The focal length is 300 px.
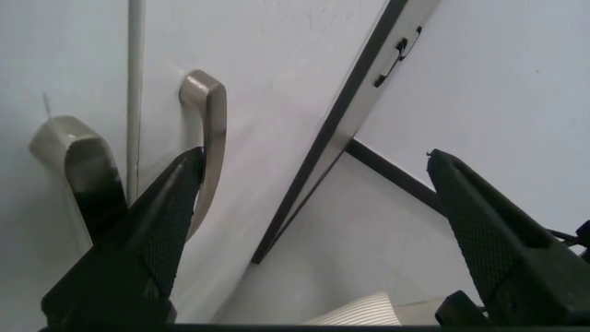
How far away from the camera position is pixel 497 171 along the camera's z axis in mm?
956
